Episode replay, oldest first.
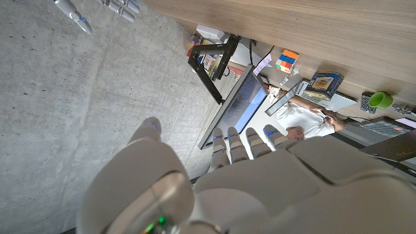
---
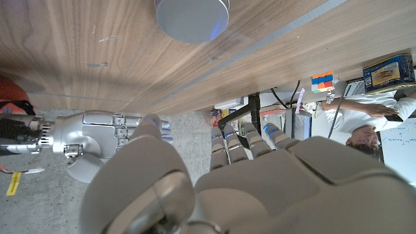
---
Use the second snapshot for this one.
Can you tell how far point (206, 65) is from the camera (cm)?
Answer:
about 30.7 cm
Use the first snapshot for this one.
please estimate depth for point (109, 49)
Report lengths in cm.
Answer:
about 77.2 cm
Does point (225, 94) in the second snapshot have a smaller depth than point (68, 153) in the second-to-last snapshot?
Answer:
yep
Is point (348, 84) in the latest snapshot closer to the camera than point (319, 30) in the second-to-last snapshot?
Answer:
nope
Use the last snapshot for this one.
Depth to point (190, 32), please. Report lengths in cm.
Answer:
about 19.1 cm
